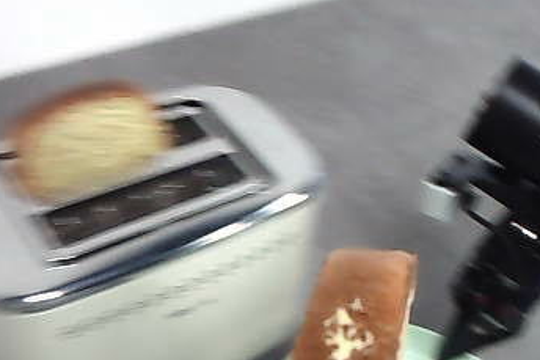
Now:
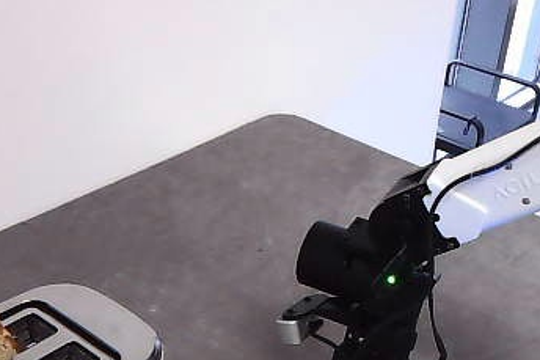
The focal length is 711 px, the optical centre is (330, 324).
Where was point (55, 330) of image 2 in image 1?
[208, 138]
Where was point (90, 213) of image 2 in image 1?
[258, 32]
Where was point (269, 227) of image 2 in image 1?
[445, 83]
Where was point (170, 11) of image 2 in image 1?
out of view
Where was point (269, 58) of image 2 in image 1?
out of view
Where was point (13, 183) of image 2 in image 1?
out of view
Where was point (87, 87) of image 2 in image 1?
out of view
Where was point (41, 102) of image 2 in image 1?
out of view
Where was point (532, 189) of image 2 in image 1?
out of view
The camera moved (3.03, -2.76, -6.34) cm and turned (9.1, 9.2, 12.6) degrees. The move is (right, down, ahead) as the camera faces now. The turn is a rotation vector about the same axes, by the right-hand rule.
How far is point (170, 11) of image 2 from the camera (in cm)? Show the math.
Same point in image 1: out of view, so can't triangulate
Depth by eye: about 102.7 cm
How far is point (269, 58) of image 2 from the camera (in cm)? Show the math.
Same point in image 1: out of view, so can't triangulate
Depth by eye: about 123.6 cm
